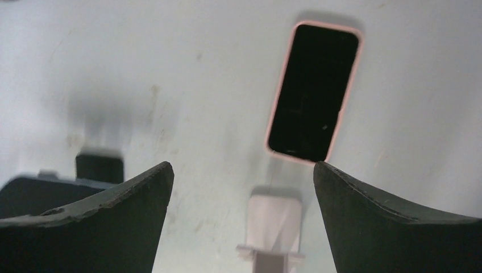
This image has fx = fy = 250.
> How far are the tips of the gripper jaws from the phone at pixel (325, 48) (cm)? A rough figure will do.
about 18 cm
